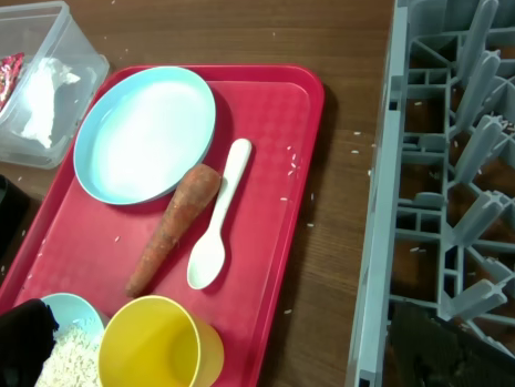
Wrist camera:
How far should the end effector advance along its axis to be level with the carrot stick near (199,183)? 23.9 cm
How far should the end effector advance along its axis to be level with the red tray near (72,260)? 25.2 cm
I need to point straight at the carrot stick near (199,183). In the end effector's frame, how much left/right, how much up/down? left 2.1 cm, down 6.8 cm
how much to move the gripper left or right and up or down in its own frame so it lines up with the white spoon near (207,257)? left 1.3 cm, down 12.6 cm
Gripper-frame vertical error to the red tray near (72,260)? down 16.6 cm
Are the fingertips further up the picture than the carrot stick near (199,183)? nope
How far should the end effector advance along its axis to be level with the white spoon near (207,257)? 20.2 cm
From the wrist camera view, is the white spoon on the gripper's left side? yep
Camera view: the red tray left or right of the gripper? left
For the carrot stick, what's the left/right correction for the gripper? left 2.1 cm
